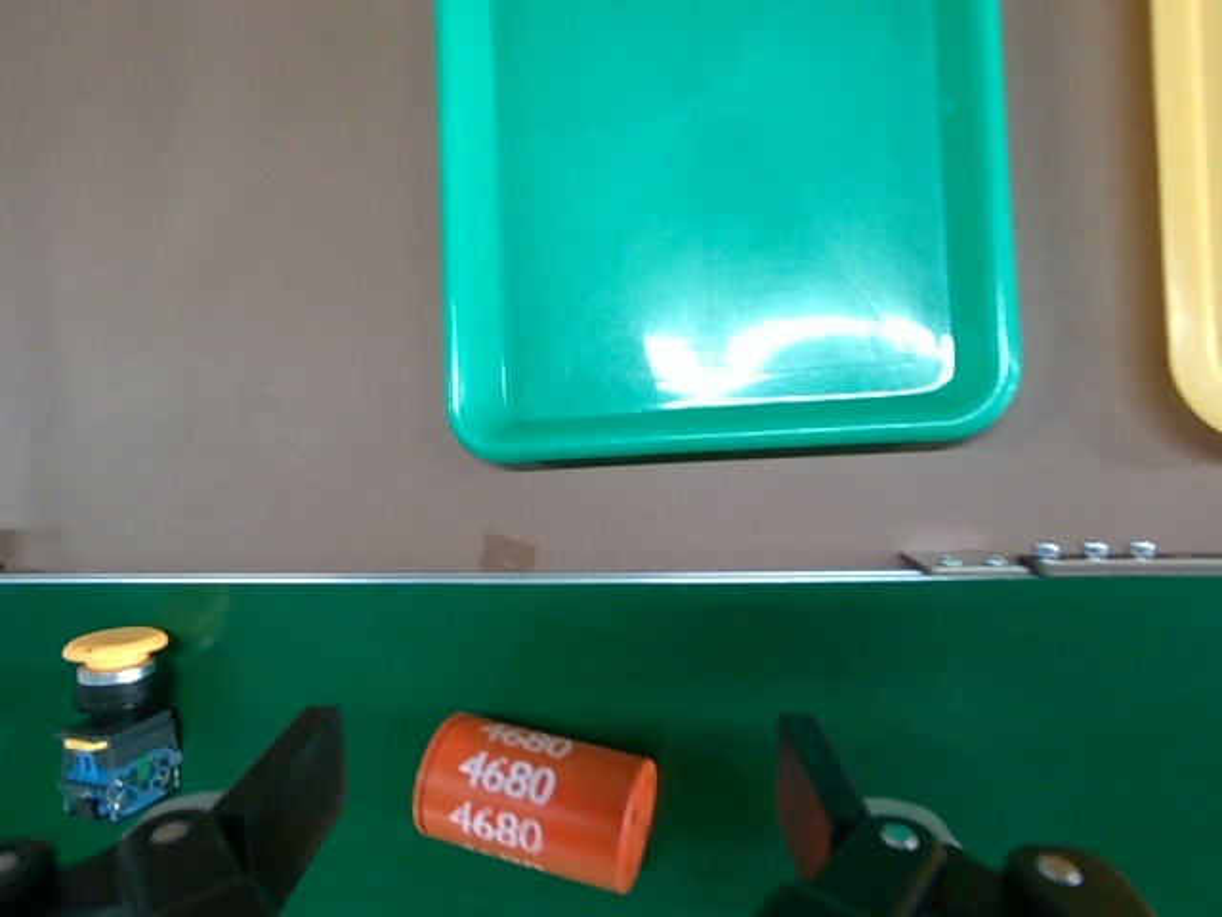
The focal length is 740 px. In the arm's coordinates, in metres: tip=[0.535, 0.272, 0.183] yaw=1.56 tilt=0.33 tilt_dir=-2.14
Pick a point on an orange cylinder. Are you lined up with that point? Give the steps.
Orange cylinder: at (539, 799)
Spot straight below the gripper: (675, 636)
Gap right in the image ≈ -0.042 m
Gap up in the image ≈ -0.052 m
Image right, in the arm's axes = (cos(yaw), sin(yaw)) = (cos(1.56), sin(1.56)) = (0.011, 1.000)
Image up, in the arm's axes = (-sin(yaw), cos(yaw)) = (-1.000, 0.011)
Move = gap right × image right + gap up × image up = -0.042 × (0.011, 1.000) + (-0.052) × (-1.000, 0.011) = (0.052, -0.043) m
Target = tip + move = (0.535, 0.272) + (0.052, -0.043) = (0.587, 0.229) m
Distance to move = √(0.052² + (-0.043)²) = 0.067 m
Lined up (within 0.02 m)? 0.067 ≥ 0.02, so no
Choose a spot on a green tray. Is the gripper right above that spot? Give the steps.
Green tray: at (726, 432)
Spot straight below the gripper: (675, 636)
Gap right in the image ≈ 0.015 m
Gap up in the image ≈ 0.081 m
Image right, in the arm's axes = (cos(yaw), sin(yaw)) = (cos(1.56), sin(1.56)) = (0.011, 1.000)
Image up, in the arm's axes = (-sin(yaw), cos(yaw)) = (-1.000, 0.011)
Move = gap right × image right + gap up × image up = 0.015 × (0.011, 1.000) + 0.081 × (-1.000, 0.011) = (-0.081, 0.016) m
Target = tip + move = (0.535, 0.272) + (-0.081, 0.016) = (0.454, 0.288) m
Distance to move = √((-0.081)² + 0.016²) = 0.083 m
Lined up (within 0.02 m)? 0.083 ≥ 0.02, so no
